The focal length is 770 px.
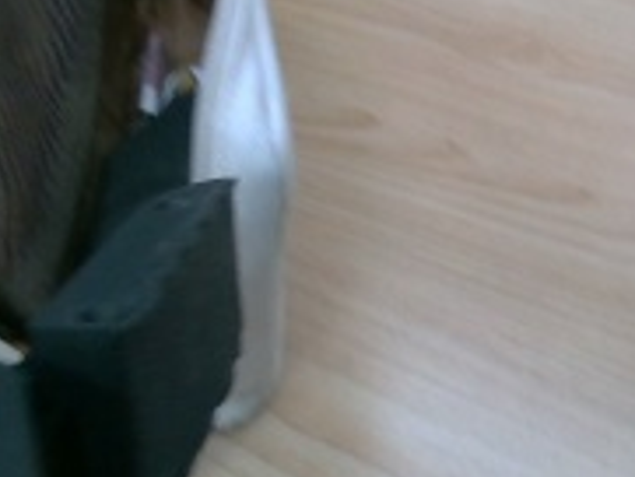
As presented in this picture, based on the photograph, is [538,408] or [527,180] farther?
[527,180]

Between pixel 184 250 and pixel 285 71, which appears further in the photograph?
pixel 285 71

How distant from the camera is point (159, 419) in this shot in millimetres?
75

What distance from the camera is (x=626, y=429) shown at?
0.21 metres

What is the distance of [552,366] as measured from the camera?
0.724 feet

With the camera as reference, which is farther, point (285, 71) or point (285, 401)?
point (285, 71)

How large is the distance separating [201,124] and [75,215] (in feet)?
0.27

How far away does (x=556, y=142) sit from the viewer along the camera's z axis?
0.877 ft

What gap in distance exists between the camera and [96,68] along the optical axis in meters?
0.25

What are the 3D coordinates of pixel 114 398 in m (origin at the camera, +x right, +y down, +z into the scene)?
(-0.017, 0.014, 0.070)

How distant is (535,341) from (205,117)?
12.3 cm

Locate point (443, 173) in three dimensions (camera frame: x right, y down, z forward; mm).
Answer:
(45, -23, 268)

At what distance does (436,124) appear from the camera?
0.926 feet

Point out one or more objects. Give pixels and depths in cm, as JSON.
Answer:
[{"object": "pouch", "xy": [33, 92], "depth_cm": 22.4}]

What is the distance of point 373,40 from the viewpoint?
31.4cm

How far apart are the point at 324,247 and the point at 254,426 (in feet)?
0.21

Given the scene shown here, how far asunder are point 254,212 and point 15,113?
88 mm

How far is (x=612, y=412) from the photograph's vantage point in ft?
0.69
